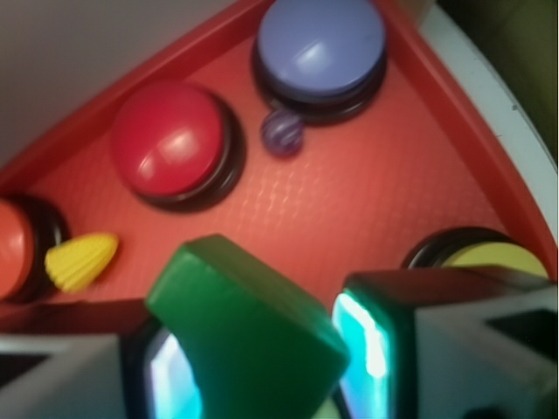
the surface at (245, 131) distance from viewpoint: 194 mm
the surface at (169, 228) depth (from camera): 194 mm
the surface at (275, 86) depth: 169 mm
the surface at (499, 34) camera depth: 179 mm
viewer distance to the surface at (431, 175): 178 mm
